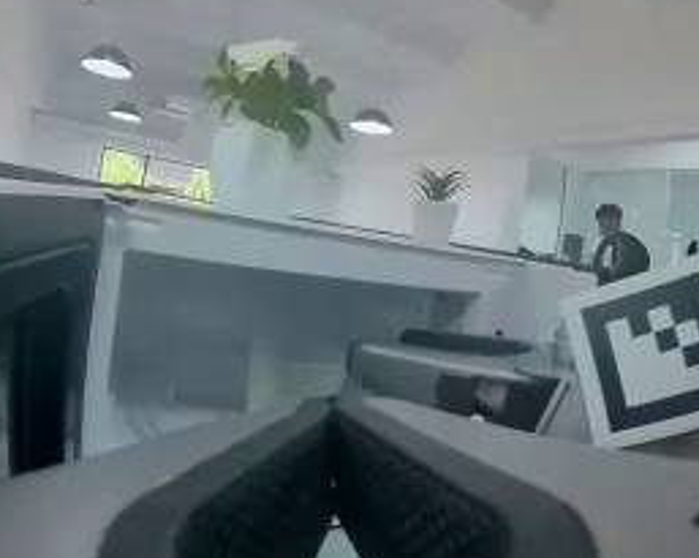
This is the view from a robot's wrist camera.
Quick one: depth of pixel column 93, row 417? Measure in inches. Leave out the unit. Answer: 8.9
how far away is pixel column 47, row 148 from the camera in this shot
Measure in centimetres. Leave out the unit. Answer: 458.9
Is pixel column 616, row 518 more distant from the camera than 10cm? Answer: nope
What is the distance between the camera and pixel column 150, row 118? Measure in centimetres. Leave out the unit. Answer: 528.6
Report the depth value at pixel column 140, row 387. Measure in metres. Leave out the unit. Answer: 0.409
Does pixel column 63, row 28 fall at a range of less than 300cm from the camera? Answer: nope
